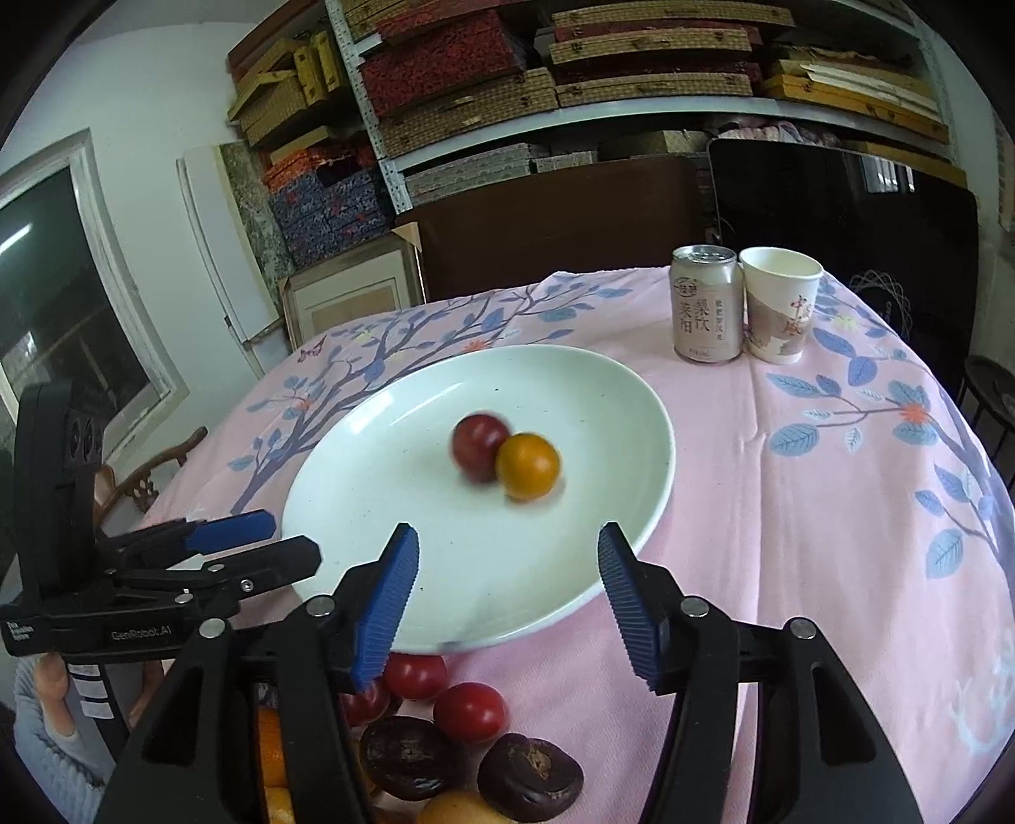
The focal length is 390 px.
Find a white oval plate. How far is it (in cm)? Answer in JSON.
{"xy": [502, 568], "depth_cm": 19.7}
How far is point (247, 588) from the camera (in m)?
0.117
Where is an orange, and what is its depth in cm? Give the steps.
Location: (526, 459)
Opposite edges: (511, 436), (544, 494)
Apparent size = sqrt((544 - 511)^2 + (494 - 436)^2) = 67 px
True size ≈ 3.8 cm
Depth = focal length * true size / apparent size = 390 * 3.8 / 67 = 22.1 cm
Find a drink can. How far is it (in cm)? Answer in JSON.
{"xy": [706, 279], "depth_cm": 25.3}
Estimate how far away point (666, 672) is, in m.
0.061
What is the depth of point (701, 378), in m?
0.286
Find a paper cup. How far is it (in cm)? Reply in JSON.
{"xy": [780, 279], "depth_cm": 21.7}
